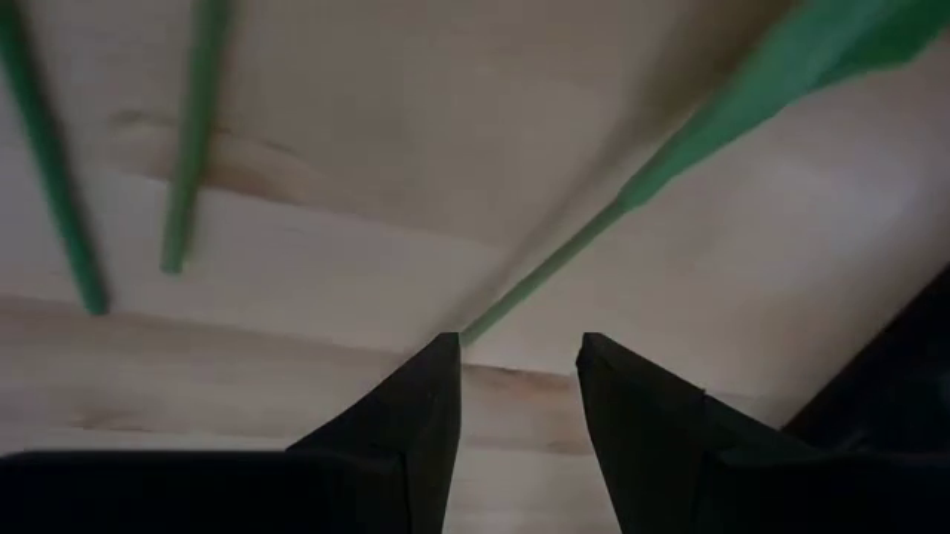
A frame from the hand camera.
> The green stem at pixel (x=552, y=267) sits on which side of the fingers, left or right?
Right
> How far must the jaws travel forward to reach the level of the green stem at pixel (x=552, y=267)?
3.5 centimetres
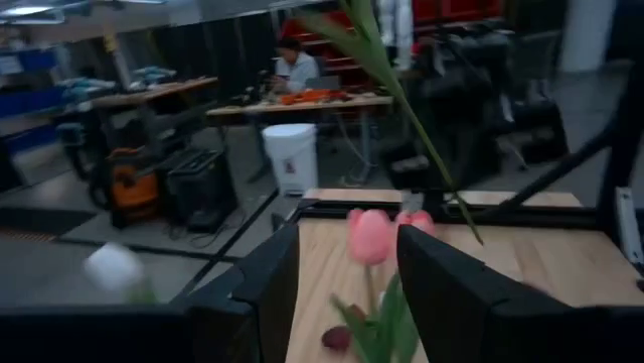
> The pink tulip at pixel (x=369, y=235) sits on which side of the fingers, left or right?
Right
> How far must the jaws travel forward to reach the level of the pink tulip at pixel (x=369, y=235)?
13.4 centimetres
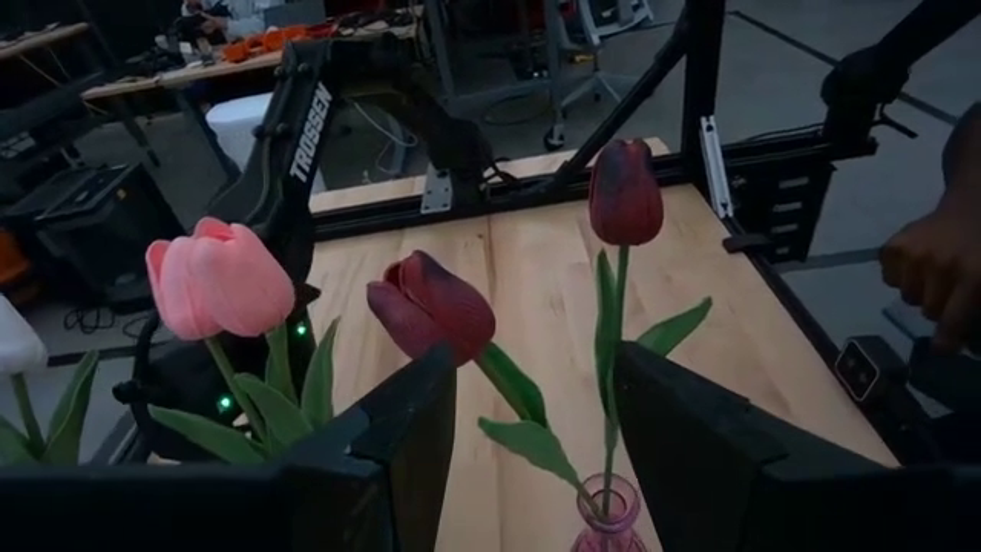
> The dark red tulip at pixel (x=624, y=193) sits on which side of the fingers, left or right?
Right
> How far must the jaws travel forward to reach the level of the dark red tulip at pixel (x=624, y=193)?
11.1 centimetres
